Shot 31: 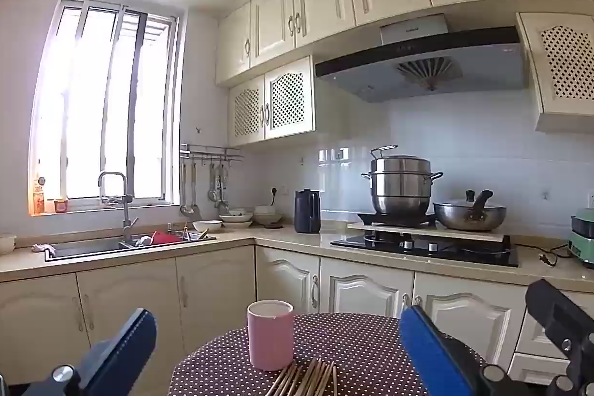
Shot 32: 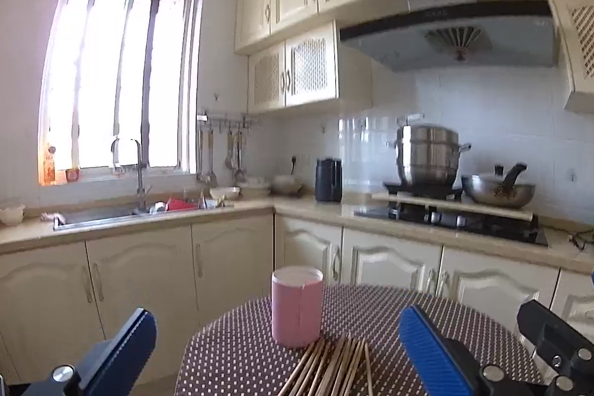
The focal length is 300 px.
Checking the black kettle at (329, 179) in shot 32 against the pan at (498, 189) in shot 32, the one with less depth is the pan.
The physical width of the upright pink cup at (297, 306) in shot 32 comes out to 8.1 cm.
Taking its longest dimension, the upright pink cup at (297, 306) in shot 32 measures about 13.9 cm.
